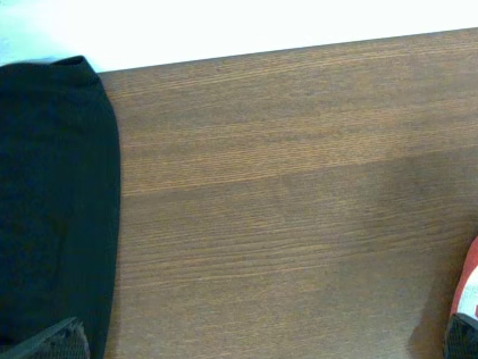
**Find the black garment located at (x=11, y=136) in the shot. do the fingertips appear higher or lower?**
Lower.

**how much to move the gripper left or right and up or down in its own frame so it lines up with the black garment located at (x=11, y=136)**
Left by 27.9 cm / down by 3.6 cm.

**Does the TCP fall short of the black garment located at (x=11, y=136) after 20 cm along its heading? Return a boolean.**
True

